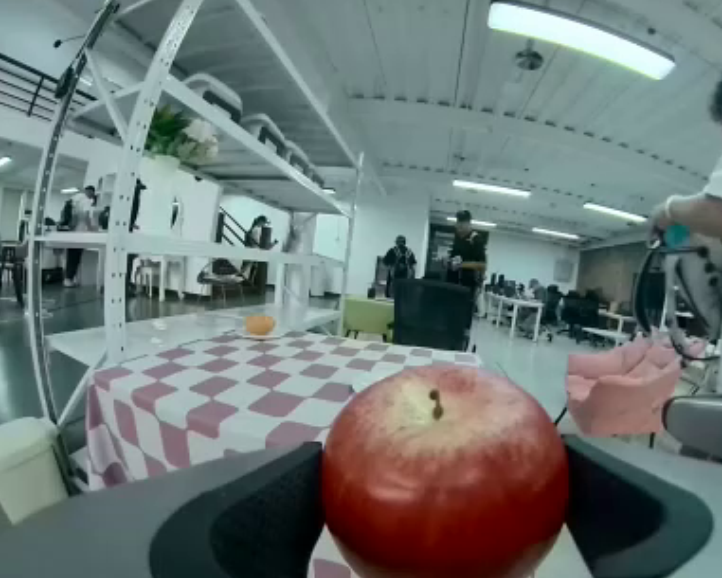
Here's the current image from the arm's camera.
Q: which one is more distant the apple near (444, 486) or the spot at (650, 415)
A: The spot at (650, 415)
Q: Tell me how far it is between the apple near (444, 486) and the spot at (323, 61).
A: 10.4ft
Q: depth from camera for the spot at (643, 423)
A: 3.2ft
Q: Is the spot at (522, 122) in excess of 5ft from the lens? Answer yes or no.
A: Yes
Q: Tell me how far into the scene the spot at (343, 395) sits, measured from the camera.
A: 1.7ft
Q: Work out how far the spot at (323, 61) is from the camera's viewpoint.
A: 7.7ft
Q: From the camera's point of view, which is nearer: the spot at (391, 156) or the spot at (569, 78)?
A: The spot at (569, 78)
